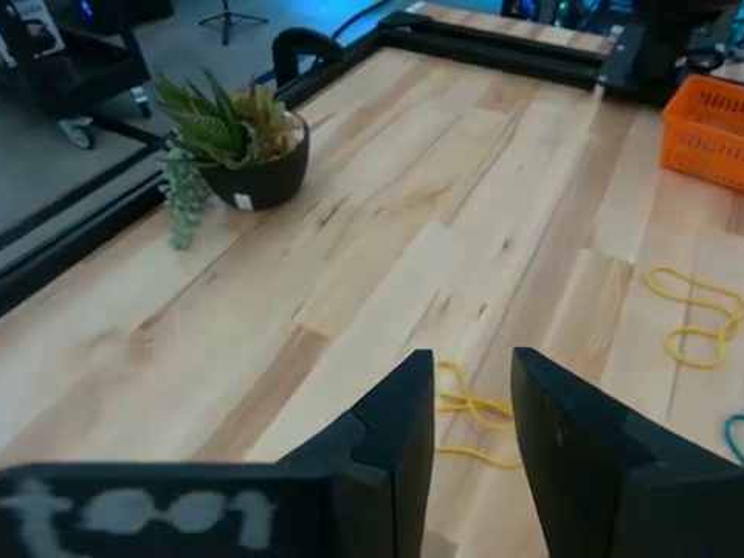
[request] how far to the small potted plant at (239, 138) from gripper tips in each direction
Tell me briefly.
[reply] 16.0 centimetres left, 2.9 centimetres up and 30.8 centimetres forward in the hand's frame.
